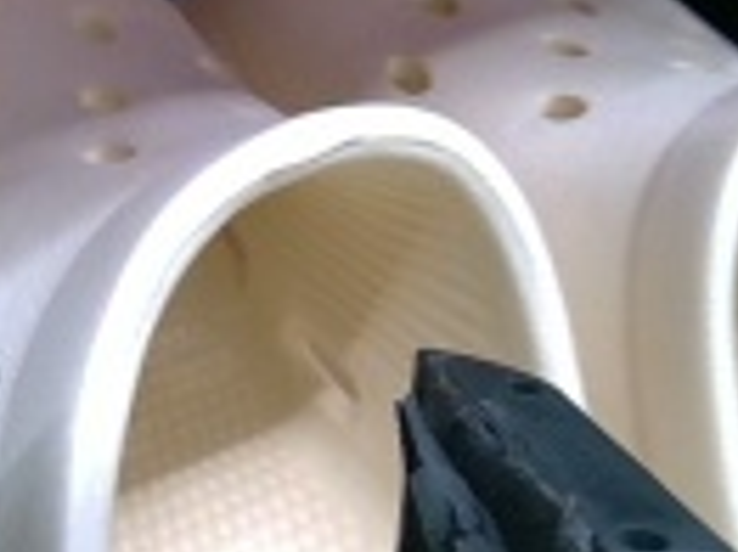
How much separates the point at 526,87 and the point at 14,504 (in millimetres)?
129

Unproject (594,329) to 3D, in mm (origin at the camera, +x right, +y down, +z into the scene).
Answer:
(29, 8, 175)

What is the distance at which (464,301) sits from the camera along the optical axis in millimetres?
174

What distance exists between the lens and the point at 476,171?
15.9cm

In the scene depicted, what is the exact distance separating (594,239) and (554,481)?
3.73 inches

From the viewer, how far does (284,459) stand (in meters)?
0.190

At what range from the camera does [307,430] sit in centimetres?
19.4

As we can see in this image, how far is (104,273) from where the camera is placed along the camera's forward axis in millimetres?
110

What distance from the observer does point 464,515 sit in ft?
0.308

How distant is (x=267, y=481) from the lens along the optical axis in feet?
0.614

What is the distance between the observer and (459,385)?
103 millimetres

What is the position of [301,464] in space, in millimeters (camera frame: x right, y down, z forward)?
(-11, 29, 190)

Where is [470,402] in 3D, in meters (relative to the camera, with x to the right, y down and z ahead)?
(0.008, 0.010, 0.100)

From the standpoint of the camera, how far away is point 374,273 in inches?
7.26

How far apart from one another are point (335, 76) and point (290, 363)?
0.171ft
